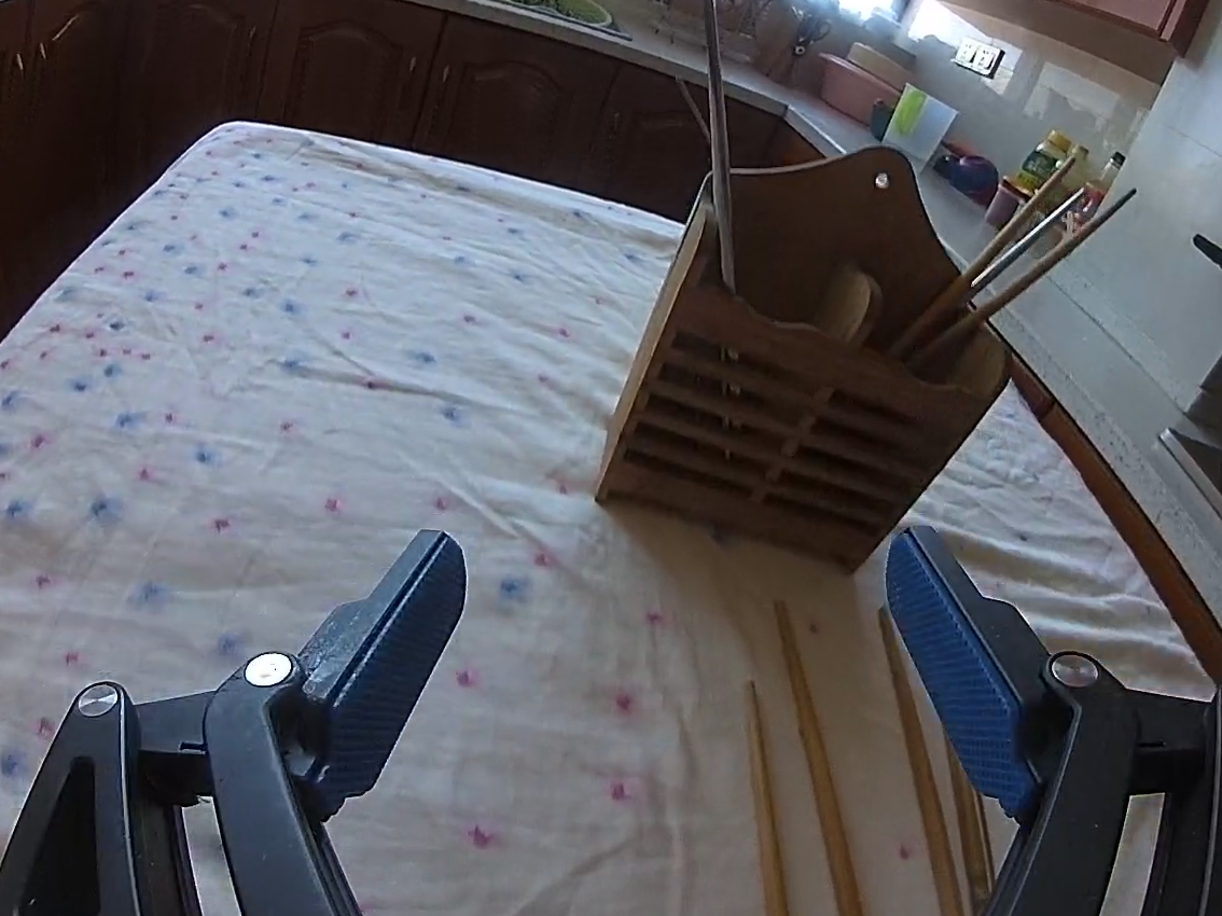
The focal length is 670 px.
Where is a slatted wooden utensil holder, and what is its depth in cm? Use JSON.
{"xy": [788, 397], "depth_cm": 26.6}
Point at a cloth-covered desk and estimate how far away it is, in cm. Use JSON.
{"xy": [271, 407], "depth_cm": 25.7}
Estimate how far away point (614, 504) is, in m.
0.301
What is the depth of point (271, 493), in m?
0.224
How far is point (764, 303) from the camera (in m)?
0.304
